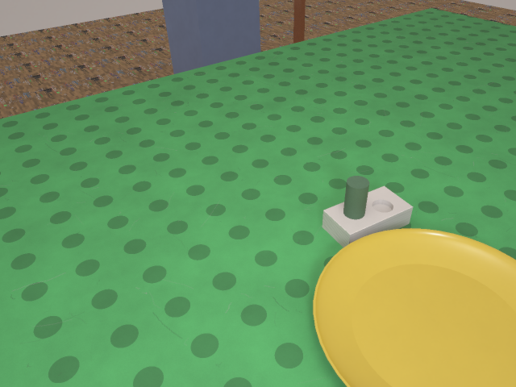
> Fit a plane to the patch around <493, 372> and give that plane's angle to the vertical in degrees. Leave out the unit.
90
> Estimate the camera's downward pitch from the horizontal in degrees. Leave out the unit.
37
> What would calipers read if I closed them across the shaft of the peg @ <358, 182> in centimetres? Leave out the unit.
2
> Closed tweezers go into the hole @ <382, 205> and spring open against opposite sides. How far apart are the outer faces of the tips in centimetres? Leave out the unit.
2
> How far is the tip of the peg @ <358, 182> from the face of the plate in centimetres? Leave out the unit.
4
